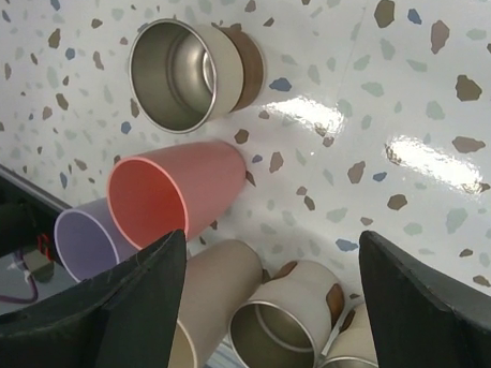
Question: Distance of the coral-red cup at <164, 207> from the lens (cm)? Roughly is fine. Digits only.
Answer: 36

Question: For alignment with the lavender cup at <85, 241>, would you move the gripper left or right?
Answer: left

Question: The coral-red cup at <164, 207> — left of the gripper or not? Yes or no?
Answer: yes

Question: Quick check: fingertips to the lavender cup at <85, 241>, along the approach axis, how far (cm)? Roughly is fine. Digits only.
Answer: 13

